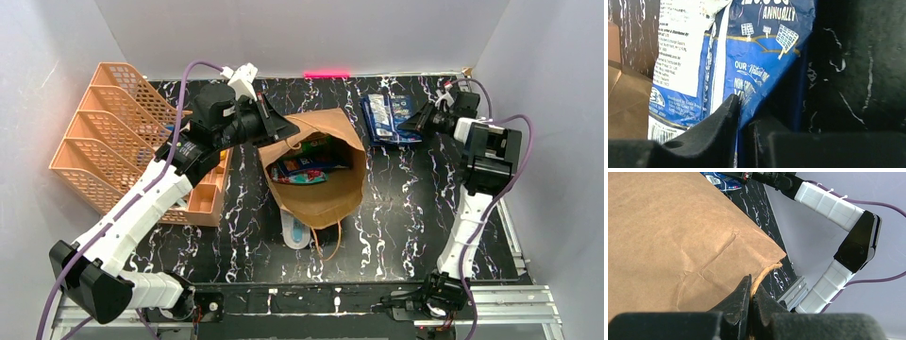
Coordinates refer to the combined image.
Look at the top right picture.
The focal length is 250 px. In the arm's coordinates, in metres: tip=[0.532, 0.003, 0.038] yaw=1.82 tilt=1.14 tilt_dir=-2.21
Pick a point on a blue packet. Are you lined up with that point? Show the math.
Blue packet: at (748, 10)
Spot straight below the gripper: (766, 93)
Gap right in the picture ≈ 0.013 m (as if seen from straight overhead; perspective puts the point's pixel left of the landing spot)
Gap up in the picture ≈ 0.049 m
Picture right, in the arm's axes = (cos(yaw), sin(yaw)) = (cos(1.82), sin(1.82)) = (-0.247, 0.969)
Picture up, in the arm's axes = (-sin(yaw), cos(yaw)) = (-0.969, -0.247)
Move = gap right × picture right + gap up × picture up = 0.013 × (-0.247, 0.969) + 0.049 × (-0.969, -0.247) = (-0.051, 0.000) m
Target = tip + move = (0.532, 0.003) + (-0.051, 0.000) = (0.481, 0.003) m
Length of the move = √((-0.051)² + 0.000²) = 0.051 m
Lined up (within 0.02 m)? 0.051 ≥ 0.02, so no
